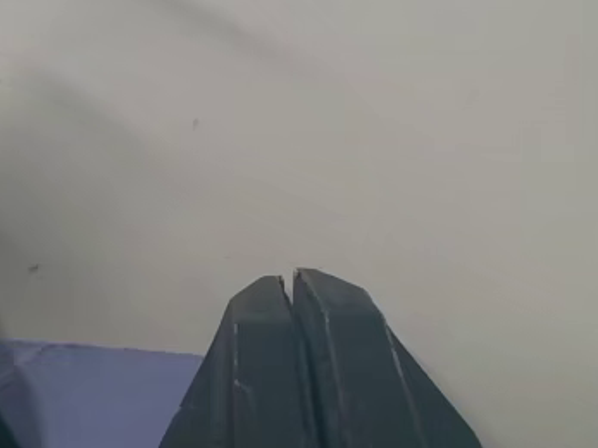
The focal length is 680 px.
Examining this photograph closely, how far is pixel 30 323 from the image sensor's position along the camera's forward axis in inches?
4.27

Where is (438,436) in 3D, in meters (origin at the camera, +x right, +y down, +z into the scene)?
(0.013, 0.020, 0.066)

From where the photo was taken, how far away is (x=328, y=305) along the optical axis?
0.08 metres

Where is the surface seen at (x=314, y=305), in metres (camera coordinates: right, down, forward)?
(0.002, 0.010, 0.080)

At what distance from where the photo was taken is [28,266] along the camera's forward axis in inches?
4.59

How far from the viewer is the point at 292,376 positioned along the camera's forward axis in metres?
0.07

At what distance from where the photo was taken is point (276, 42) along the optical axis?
0.15m

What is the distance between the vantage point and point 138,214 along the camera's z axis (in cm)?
12.4

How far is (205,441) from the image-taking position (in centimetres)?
6.4

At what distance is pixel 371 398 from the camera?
2.64 inches

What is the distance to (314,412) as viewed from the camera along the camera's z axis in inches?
2.67

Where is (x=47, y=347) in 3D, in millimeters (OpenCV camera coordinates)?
(-40, 20, 105)
